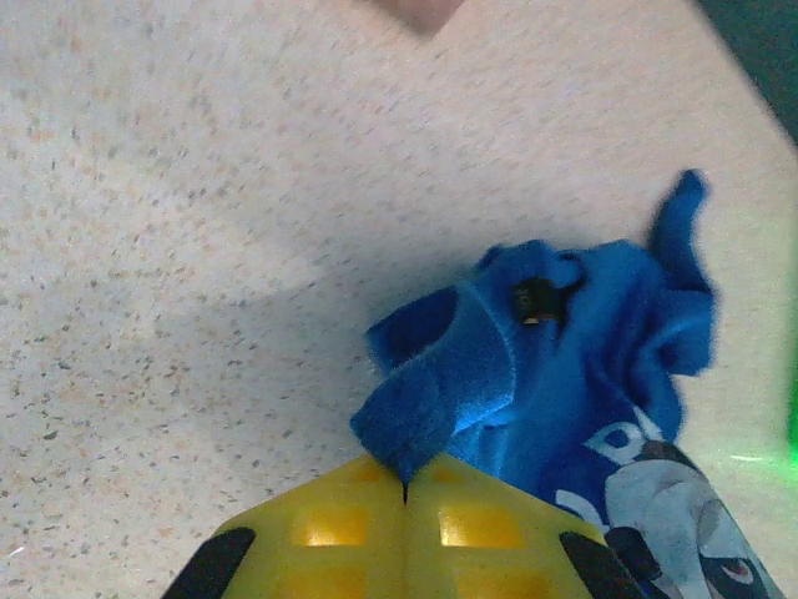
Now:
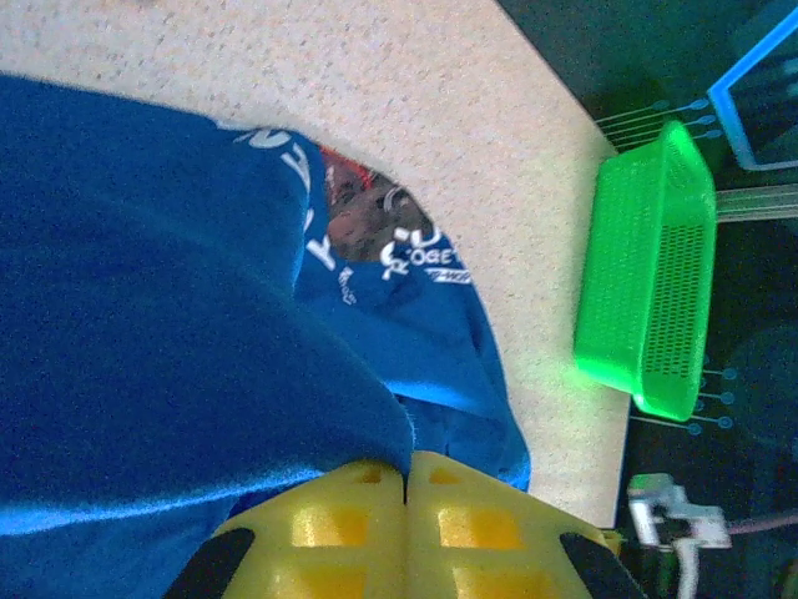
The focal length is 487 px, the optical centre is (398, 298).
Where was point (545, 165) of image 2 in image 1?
[763, 222]
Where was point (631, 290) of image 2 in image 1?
out of view
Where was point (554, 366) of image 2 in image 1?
[768, 457]
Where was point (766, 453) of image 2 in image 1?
out of view
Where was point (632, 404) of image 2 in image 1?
out of view
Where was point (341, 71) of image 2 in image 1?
[579, 113]
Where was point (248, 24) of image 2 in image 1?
[503, 63]
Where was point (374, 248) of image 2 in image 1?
moved
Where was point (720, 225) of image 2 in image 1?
out of view
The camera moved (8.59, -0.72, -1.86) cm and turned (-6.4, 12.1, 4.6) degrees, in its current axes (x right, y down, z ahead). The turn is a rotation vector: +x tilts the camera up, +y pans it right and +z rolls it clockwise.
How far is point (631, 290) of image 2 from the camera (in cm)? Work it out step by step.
In image 1: out of view, so can't triangulate
Depth ~ 57.6 cm
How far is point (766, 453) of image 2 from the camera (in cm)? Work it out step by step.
In image 1: out of view, so can't triangulate
Depth ~ 68.1 cm
